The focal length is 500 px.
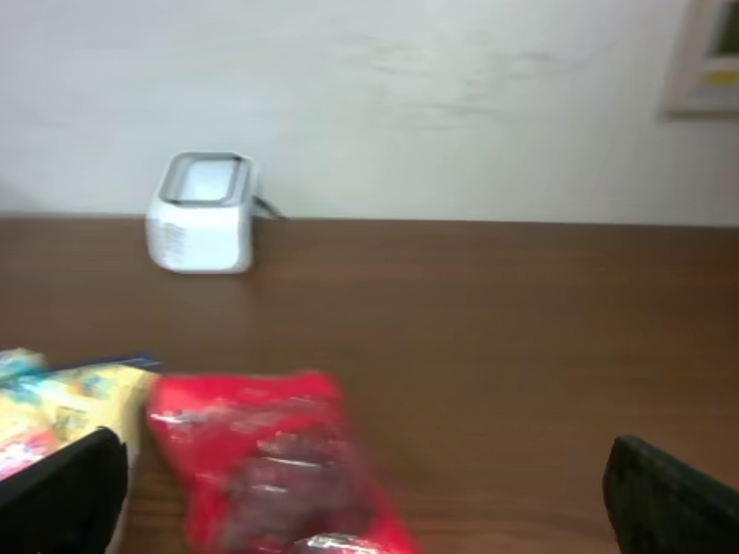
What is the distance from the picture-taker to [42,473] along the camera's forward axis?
0.07 metres

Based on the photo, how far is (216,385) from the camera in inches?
12.01

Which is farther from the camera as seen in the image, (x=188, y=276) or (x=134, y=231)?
(x=134, y=231)

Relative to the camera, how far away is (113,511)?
0.297ft

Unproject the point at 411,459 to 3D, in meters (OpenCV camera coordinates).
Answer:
(0.026, 0.111, 0.305)

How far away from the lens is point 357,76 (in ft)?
1.83

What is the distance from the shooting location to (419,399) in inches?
13.82

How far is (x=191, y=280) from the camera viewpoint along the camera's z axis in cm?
48.8

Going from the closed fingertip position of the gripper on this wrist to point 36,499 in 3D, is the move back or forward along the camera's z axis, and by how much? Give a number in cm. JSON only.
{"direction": "back", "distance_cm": 2.6}

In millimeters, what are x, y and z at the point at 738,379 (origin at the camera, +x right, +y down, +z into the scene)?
(278, 77, 376)

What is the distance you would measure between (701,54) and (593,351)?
38.9 cm

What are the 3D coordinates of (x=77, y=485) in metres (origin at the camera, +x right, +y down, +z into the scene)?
(-0.047, 0.034, 0.079)

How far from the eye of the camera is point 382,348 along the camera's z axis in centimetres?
40.2

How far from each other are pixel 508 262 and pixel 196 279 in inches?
12.73

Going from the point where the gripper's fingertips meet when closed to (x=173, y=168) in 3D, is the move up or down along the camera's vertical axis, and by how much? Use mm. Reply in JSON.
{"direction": "up", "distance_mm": 151}

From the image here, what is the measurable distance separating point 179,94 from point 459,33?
319 mm

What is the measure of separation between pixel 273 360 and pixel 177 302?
12.9cm

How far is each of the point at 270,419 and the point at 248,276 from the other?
0.782 ft

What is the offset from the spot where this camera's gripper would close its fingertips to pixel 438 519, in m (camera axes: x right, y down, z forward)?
(0.038, 0.097, 0.176)

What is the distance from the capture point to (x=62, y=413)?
0.872ft

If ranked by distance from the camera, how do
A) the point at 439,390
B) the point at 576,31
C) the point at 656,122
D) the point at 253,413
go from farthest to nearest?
the point at 656,122 → the point at 576,31 → the point at 439,390 → the point at 253,413

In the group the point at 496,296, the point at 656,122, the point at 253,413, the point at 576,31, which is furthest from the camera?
the point at 656,122

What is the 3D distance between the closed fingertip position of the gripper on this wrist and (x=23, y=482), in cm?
5.4

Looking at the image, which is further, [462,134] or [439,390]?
[462,134]

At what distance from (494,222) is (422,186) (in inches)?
3.99

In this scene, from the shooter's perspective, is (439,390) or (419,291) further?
(419,291)

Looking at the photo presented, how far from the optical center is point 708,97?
573 mm
